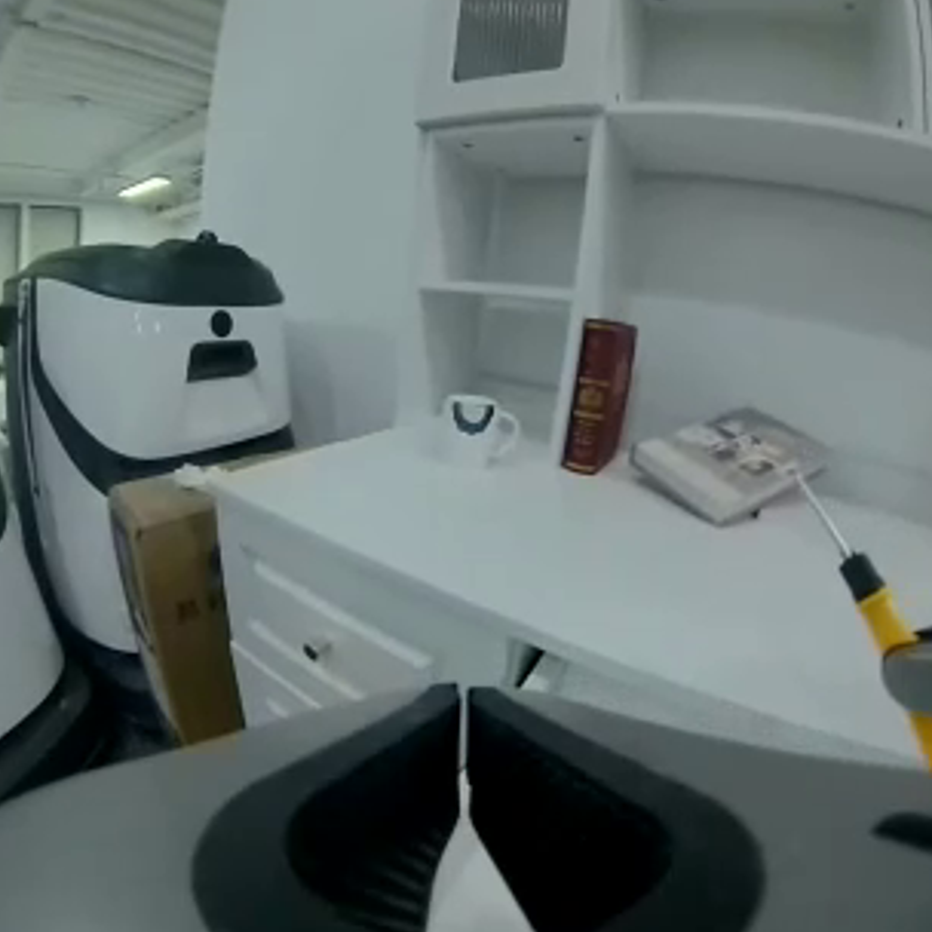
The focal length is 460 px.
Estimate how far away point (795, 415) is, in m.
0.696
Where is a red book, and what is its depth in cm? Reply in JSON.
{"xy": [602, 387], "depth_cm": 64.4}
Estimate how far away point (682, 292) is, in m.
0.753
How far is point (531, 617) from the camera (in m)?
0.337
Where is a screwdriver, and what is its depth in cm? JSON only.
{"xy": [863, 577], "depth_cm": 17.1}
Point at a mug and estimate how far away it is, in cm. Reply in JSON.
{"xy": [473, 424], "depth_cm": 61.8}
